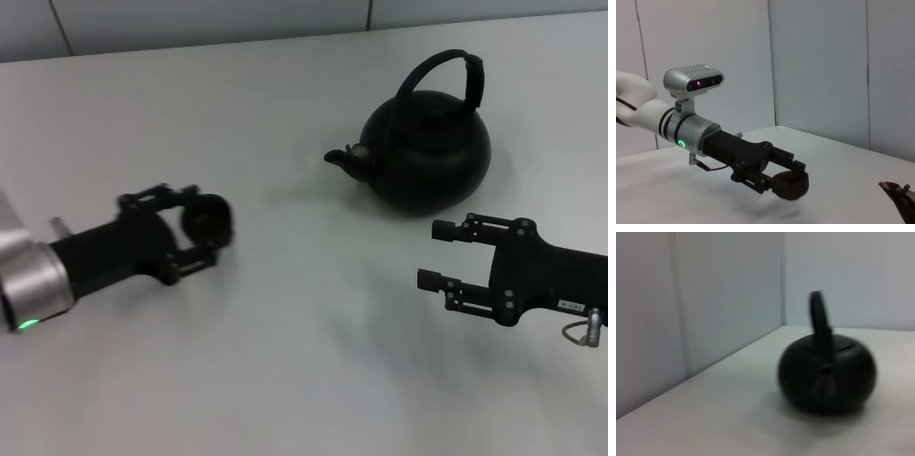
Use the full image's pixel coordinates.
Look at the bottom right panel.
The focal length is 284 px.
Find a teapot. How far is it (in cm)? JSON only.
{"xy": [826, 379], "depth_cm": 30.2}
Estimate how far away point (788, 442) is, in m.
0.328
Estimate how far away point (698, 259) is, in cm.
51.5
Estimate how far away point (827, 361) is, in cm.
34.4
